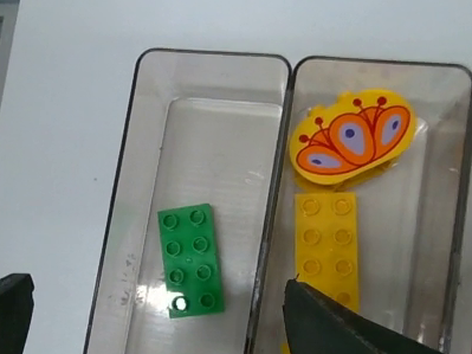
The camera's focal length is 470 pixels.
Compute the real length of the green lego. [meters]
0.062 m
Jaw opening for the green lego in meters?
0.032 m
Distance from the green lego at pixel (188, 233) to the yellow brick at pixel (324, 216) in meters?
0.076 m
